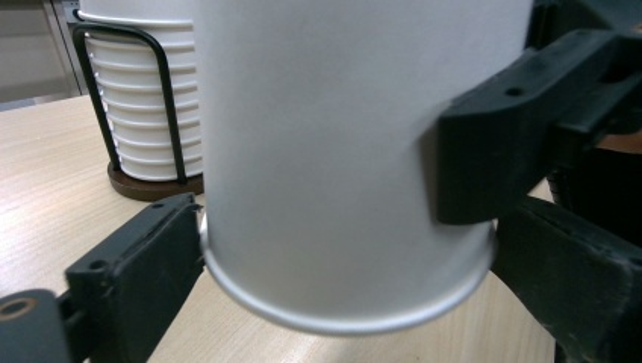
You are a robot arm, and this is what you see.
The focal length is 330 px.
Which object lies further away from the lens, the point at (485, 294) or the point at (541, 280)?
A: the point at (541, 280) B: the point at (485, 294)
B
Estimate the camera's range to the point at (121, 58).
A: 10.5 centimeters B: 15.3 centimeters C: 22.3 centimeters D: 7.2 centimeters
C
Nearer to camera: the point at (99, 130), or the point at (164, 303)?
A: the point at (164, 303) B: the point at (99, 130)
A
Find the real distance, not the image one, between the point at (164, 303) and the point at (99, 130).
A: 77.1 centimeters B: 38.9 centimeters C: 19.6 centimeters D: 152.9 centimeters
B
